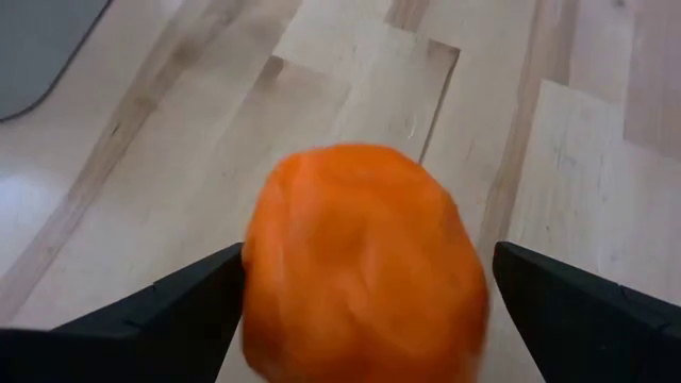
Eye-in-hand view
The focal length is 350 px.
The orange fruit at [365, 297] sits 3.6 centimetres from the gripper's fingertips.
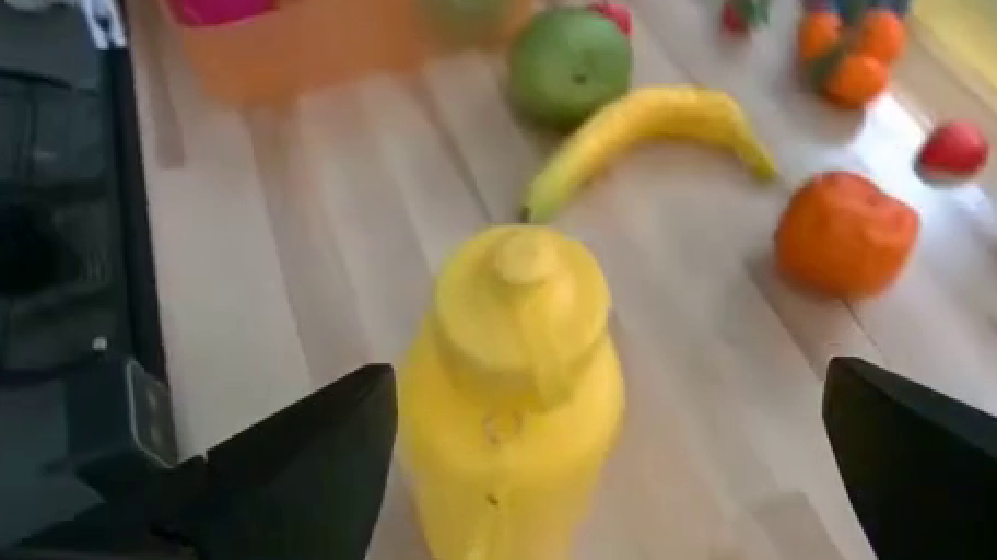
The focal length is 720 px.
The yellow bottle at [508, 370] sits 7.5 centimetres from the gripper's fingertips.
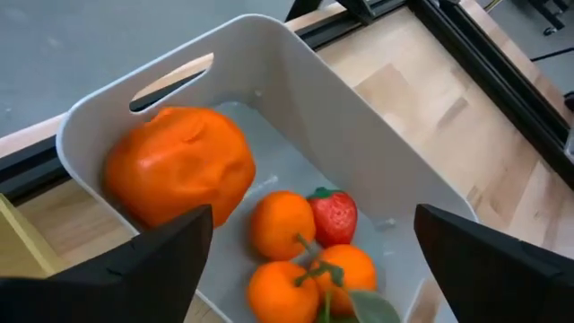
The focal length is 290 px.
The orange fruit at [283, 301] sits 7.6 centimetres from the gripper's fingertips.
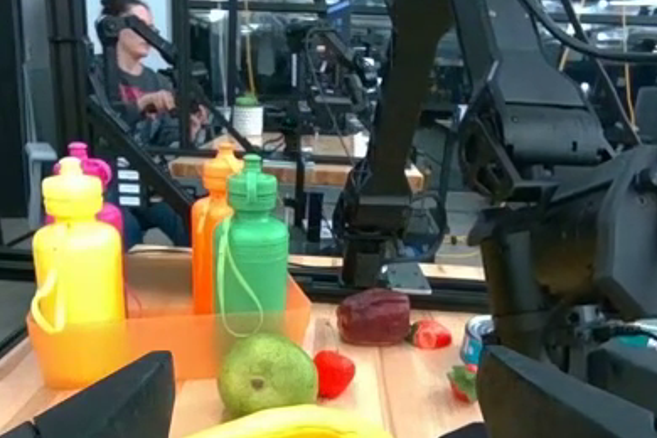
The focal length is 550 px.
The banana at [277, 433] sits 29.9 centimetres from the gripper's fingertips.
